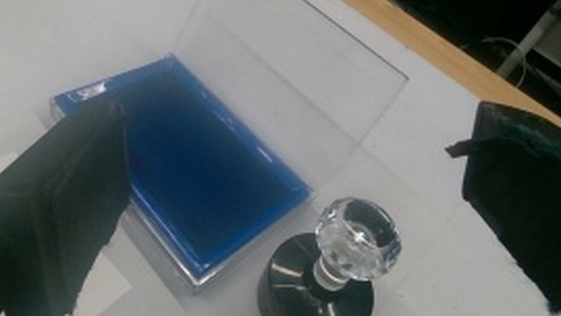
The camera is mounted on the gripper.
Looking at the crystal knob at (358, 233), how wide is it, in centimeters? 3.2 cm
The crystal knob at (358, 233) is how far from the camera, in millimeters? 180 mm
